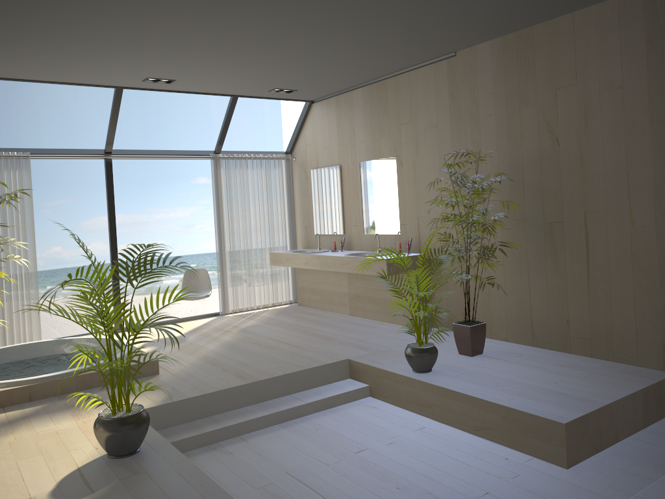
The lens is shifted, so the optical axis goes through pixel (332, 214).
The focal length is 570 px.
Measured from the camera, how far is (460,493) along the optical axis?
10.2 feet

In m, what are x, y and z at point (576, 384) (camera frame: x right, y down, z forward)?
(1.68, 1.17, 3.96)

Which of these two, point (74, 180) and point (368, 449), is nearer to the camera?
point (368, 449)

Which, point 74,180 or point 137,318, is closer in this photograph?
point 137,318

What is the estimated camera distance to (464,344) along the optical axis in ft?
15.9

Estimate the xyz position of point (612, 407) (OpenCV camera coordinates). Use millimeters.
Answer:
(1740, 1199, 3579)

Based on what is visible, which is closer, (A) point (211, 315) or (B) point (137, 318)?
(B) point (137, 318)

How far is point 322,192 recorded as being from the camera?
24.7ft

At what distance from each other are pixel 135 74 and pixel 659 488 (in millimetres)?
5374

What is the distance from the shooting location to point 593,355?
15.0 feet

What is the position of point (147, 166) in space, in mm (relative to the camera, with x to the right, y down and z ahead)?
(-5442, -1423, 16934)

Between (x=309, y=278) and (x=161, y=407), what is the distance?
12.5 ft

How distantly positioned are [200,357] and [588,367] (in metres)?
3.30

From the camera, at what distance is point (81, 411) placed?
3993 millimetres

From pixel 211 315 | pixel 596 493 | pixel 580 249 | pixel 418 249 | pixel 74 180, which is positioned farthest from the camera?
pixel 74 180

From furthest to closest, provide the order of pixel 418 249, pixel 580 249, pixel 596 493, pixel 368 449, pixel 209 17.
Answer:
pixel 418 249 > pixel 580 249 > pixel 209 17 > pixel 368 449 > pixel 596 493

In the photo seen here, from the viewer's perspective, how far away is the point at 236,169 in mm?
7548

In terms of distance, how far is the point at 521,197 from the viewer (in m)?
5.05

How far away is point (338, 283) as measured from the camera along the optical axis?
7148 mm

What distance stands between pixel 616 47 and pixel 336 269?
3.56m

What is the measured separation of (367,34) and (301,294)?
4.07 meters

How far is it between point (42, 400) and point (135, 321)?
13.0m

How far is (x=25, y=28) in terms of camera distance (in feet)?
13.8
